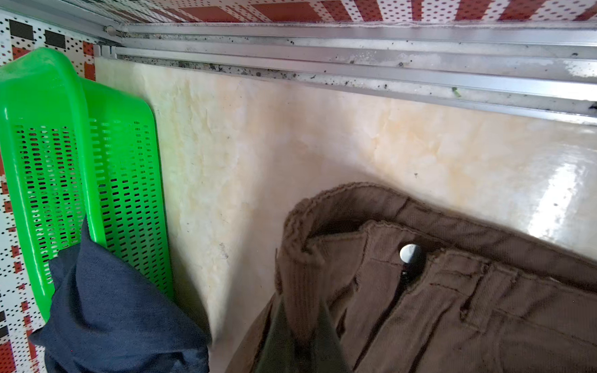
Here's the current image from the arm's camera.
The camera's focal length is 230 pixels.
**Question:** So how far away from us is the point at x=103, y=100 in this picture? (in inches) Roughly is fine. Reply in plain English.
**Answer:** Approximately 10 inches.

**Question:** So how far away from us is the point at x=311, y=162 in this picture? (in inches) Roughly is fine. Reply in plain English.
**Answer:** Approximately 9 inches.

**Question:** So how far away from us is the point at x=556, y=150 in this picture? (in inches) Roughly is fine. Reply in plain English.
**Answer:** Approximately 6 inches.

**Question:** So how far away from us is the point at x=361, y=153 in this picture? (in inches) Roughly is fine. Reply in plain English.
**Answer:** Approximately 8 inches.

